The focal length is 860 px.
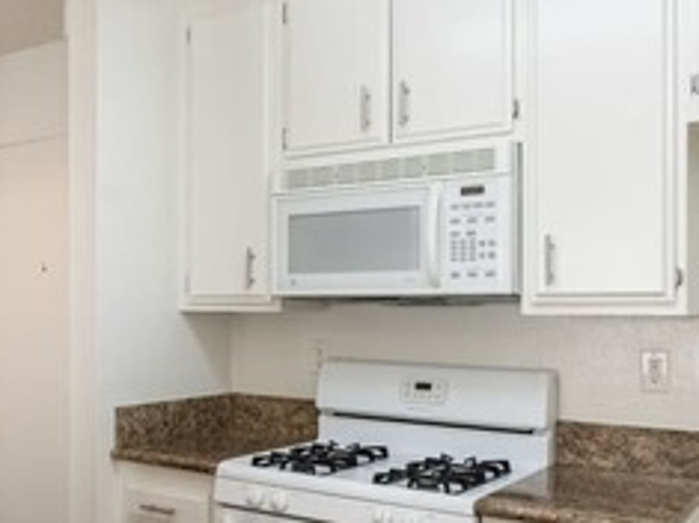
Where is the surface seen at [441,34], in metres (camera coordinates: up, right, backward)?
(0.64, 0.24, -2.54)

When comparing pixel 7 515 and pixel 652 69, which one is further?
pixel 7 515

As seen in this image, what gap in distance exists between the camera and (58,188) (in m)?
3.53

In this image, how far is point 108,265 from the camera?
8.90 feet

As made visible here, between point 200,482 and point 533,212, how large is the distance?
1234 mm

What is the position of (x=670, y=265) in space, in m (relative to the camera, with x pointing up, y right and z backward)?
(-0.02, 0.77, -2.25)

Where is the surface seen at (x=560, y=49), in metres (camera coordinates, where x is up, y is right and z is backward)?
(0.55, 0.54, -2.38)

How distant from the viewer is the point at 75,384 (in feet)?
8.79

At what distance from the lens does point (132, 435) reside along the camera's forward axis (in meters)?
2.75

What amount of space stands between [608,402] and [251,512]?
42.4 inches

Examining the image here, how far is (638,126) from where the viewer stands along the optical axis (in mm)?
2294

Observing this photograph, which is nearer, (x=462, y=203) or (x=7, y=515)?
(x=462, y=203)

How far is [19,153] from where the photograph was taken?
366 cm

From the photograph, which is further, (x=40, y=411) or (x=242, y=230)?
(x=40, y=411)

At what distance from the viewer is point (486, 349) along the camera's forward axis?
276 centimetres

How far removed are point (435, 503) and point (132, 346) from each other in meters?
1.20

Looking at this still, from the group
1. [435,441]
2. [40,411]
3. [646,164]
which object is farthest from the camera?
[40,411]

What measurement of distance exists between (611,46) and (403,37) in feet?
1.91

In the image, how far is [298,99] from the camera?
2744mm

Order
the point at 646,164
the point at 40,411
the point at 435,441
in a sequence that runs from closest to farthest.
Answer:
1. the point at 646,164
2. the point at 435,441
3. the point at 40,411

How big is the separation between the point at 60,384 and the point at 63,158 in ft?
3.12

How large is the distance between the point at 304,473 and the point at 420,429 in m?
0.53

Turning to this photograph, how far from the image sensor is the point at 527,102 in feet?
7.95
